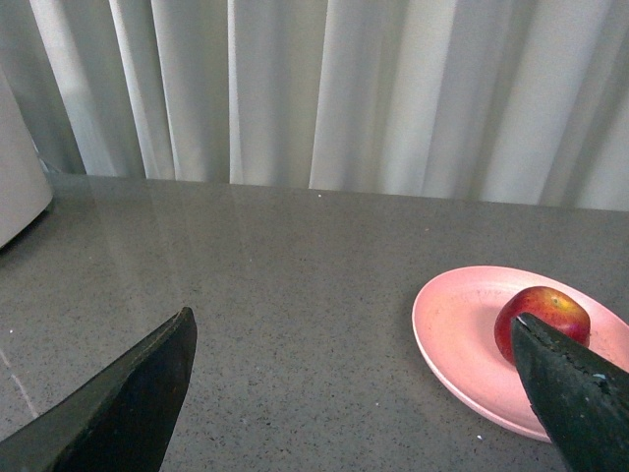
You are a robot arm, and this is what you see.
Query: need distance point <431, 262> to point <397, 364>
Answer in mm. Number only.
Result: 201
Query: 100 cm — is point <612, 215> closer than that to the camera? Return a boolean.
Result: True
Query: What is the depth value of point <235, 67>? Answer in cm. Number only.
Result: 61.9
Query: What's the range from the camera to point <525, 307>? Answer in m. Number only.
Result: 0.368
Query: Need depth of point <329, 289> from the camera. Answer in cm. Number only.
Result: 49.6
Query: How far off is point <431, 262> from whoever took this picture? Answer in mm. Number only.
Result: 550
